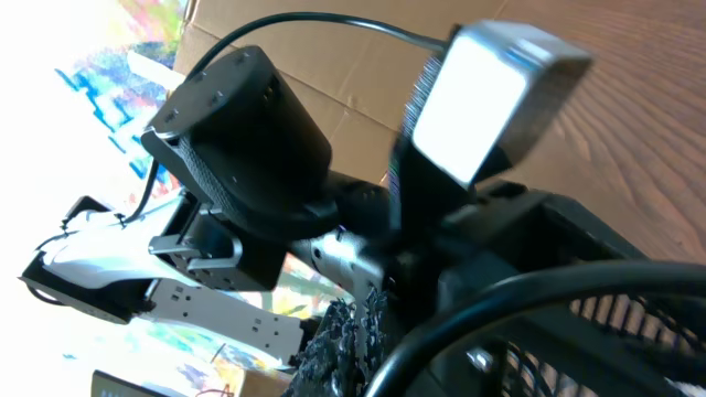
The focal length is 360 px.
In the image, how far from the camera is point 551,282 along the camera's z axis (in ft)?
0.249

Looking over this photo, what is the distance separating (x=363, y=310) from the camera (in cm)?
8.2

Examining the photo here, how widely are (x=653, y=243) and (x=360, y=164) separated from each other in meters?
0.729

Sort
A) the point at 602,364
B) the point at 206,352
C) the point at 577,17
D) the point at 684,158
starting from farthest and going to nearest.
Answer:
1. the point at 206,352
2. the point at 577,17
3. the point at 684,158
4. the point at 602,364

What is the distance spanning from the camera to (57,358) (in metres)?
1.526

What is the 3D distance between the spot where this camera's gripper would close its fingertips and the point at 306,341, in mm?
421

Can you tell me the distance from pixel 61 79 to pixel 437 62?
113.7 cm

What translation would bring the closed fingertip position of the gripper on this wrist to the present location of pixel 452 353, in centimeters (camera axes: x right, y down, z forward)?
(3.0, 1.0, 0.6)

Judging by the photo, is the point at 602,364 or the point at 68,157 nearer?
the point at 602,364

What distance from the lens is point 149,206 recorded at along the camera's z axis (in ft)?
0.925

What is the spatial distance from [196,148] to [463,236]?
10.2cm

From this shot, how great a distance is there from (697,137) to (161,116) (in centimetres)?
38.6

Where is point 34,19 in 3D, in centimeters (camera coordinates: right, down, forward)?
(-73.6, -41.5, 83.1)

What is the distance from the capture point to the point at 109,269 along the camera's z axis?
284 millimetres

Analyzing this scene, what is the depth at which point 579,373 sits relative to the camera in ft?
0.284

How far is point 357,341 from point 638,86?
0.432 m

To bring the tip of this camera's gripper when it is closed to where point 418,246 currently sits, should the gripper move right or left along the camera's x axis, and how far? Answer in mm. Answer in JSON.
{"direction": "right", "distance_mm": 23}

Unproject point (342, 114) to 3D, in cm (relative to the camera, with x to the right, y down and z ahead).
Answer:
(-1.8, -20.7, 89.8)

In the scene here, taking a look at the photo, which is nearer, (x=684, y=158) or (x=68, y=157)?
(x=684, y=158)

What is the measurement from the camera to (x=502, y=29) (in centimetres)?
9.3

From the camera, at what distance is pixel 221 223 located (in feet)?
0.636

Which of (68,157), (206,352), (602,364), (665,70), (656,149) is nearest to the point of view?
(602,364)

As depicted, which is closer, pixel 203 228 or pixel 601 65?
pixel 203 228

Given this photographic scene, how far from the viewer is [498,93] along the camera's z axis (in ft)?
0.289

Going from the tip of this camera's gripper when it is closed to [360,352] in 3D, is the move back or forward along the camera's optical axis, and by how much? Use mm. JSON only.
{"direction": "back", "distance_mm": 21}

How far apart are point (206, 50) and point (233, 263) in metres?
0.798

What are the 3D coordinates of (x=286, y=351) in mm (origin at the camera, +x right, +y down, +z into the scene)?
(-82, 200, 462)
